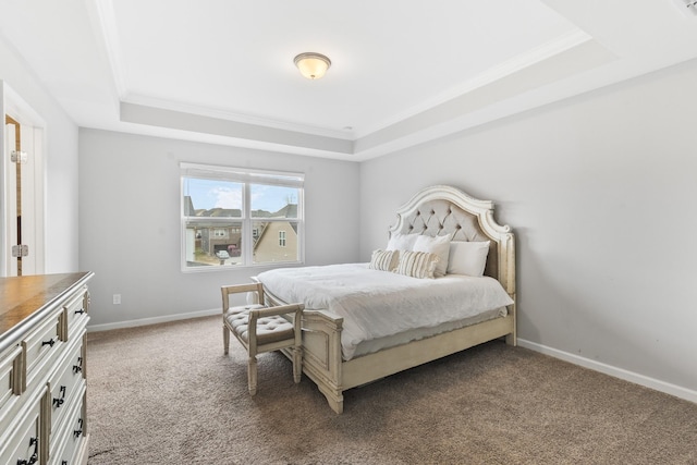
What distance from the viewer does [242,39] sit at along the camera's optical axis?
2.43 m

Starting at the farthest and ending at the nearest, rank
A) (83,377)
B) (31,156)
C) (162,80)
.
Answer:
(162,80)
(31,156)
(83,377)

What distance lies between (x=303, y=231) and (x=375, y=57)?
2863 mm

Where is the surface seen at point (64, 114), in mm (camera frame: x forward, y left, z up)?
(3135, 2679, 1111)

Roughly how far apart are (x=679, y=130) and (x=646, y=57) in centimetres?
56

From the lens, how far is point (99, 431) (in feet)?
6.32

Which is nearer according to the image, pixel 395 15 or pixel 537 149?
pixel 395 15

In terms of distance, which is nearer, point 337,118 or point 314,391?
point 314,391

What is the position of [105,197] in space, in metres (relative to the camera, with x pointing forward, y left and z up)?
(3.74, 2.74, 0.39)

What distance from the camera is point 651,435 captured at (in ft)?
6.22

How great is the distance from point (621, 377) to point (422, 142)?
121 inches

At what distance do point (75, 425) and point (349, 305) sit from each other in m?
1.48

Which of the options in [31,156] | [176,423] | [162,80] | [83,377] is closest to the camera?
[83,377]

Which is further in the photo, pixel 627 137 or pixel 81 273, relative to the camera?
pixel 627 137

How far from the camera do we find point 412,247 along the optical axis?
12.8 ft

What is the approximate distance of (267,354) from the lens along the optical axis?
3.04 metres

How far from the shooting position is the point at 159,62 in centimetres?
275

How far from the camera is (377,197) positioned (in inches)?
202

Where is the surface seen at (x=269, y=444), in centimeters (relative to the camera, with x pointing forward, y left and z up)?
(181, 43, -116)

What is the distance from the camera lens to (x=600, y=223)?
271cm

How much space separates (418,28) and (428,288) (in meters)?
1.90

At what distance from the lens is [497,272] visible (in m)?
3.34

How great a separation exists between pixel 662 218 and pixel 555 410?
5.15ft
